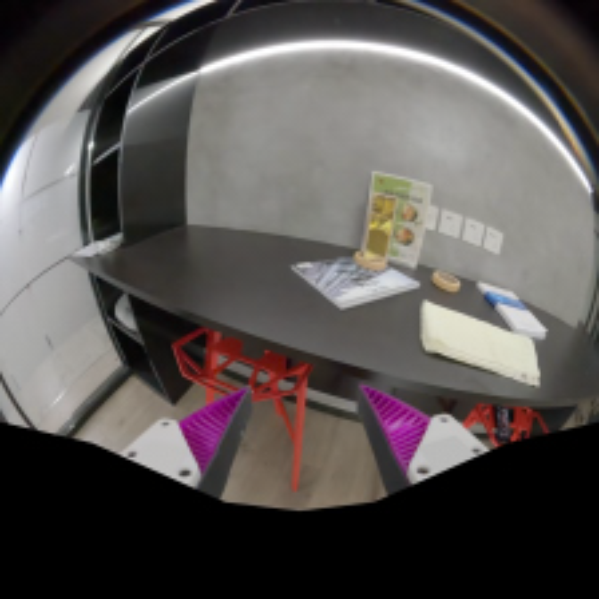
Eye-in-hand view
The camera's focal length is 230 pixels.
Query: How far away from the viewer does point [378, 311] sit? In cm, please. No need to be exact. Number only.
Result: 49
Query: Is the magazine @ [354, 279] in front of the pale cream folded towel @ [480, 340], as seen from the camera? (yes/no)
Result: No
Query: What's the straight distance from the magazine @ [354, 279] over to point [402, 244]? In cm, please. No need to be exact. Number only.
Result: 30
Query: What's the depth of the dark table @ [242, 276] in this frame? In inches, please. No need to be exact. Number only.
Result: 23
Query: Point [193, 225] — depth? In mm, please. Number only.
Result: 1067
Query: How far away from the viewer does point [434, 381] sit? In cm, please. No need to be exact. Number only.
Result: 32
